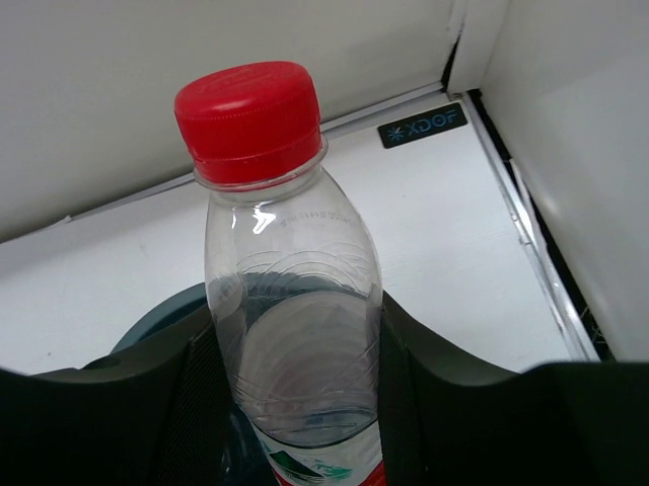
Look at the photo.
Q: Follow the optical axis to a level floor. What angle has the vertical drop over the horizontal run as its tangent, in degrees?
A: 73 deg.
